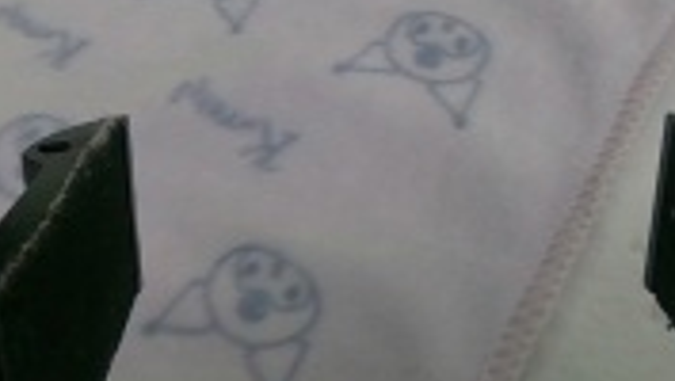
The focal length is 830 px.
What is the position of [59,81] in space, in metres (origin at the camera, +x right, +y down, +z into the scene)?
(-0.059, -0.023, 0.173)

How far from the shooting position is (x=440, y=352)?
0.442 ft

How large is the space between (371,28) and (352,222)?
1.78 inches

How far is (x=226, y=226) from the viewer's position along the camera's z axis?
5.93 inches

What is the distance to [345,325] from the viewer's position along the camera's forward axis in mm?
139

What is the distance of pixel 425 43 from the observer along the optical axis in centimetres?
16.6

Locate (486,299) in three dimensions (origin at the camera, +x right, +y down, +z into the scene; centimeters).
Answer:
(2.4, 1.8, 13.8)

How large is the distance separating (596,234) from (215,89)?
7.8cm

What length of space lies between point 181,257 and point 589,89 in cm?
8.2

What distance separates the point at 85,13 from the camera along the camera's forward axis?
0.182m

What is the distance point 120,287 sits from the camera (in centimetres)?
10.1

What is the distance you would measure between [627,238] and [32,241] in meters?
0.101

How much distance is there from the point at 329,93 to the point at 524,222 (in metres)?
0.046

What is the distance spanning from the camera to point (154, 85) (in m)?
0.169

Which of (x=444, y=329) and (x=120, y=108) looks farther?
(x=120, y=108)

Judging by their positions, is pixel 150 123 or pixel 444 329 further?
pixel 150 123

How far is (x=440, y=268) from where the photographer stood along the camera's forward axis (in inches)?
5.59

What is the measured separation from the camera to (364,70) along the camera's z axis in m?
0.165

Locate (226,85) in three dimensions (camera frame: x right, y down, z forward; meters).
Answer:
(-0.023, -0.021, 0.167)

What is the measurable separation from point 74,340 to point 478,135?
0.299 feet
